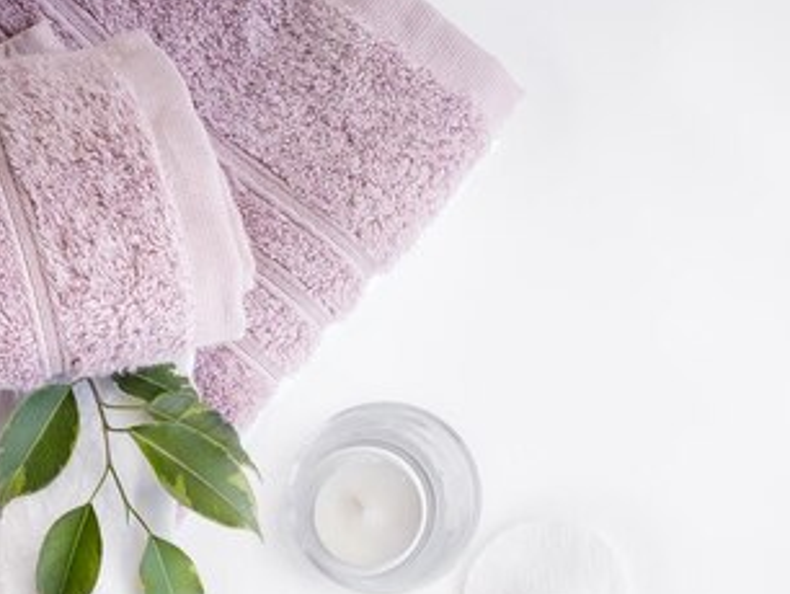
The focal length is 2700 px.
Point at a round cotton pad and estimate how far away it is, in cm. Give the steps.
Location: (540, 572)
Edges: (465, 590), (615, 556)
Apparent size = sqrt((615 - 465)^2 + (590 - 556)^2) = 154 px
True size: about 5.6 cm
Distance = focal length * true size / apparent size = 2700 * 5.6 / 154 = 98.2 cm
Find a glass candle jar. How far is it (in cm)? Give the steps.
Location: (385, 499)
Edges: (311, 559), (460, 440)
Apparent size = sqrt((460 - 311)^2 + (559 - 440)^2) = 191 px
True size: about 6.9 cm
Distance = focal length * true size / apparent size = 2700 * 6.9 / 191 = 97.5 cm
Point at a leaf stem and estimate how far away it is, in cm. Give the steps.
Location: (109, 455)
Edges: (91, 378), (145, 533)
Apparent size = sqrt((145 - 91)^2 + (533 - 378)^2) = 164 px
True size: about 5.6 cm
Distance = focal length * true size / apparent size = 2700 * 5.6 / 164 = 92.2 cm
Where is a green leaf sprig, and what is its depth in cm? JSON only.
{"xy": [176, 468], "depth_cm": 90.2}
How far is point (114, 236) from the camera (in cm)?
84.8
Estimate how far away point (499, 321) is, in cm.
98.8
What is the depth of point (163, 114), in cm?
86.3
